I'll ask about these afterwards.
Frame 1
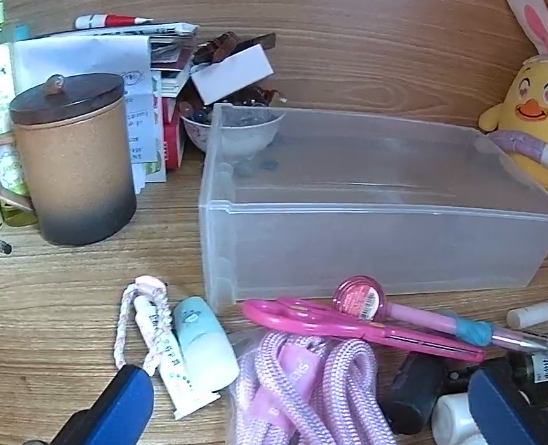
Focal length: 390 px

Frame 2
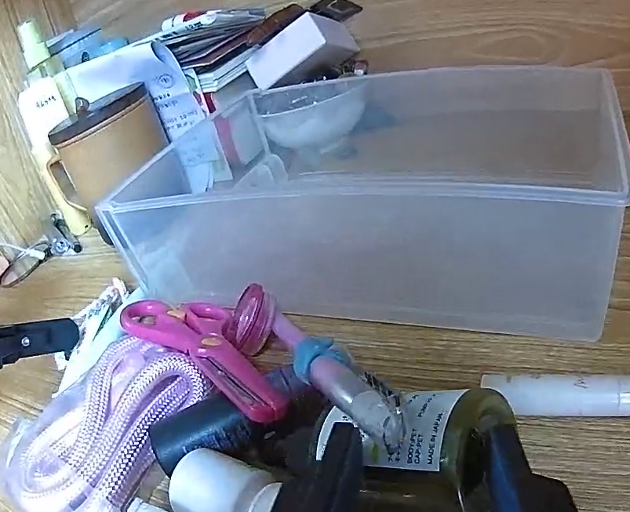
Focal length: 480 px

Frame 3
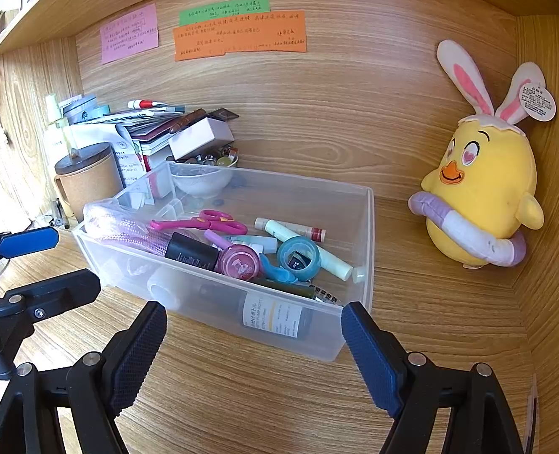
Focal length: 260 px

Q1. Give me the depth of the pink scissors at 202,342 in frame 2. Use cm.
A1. About 21.1 cm.

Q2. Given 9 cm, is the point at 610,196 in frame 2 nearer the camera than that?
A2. Nope.

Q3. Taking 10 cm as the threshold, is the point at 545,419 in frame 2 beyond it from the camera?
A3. Yep.

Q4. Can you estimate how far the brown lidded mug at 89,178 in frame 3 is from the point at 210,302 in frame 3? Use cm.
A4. About 23.9 cm.

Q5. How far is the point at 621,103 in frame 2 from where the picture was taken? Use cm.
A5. About 34.3 cm.

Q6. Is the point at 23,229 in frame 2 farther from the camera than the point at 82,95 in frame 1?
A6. Yep.

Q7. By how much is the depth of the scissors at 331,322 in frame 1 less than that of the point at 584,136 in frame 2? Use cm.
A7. 5.9 cm.

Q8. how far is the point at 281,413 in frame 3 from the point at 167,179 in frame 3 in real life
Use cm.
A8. About 29.7 cm.

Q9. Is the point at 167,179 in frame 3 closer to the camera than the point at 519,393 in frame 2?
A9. Nope.

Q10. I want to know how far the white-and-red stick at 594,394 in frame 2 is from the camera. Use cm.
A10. About 14.3 cm.

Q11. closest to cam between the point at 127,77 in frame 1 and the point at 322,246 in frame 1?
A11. The point at 322,246 in frame 1.

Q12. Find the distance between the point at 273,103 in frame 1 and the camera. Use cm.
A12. About 39.4 cm.

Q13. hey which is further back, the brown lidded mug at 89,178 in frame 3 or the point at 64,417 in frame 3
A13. The brown lidded mug at 89,178 in frame 3.

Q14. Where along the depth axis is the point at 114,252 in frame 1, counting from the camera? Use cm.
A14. About 27.7 cm.

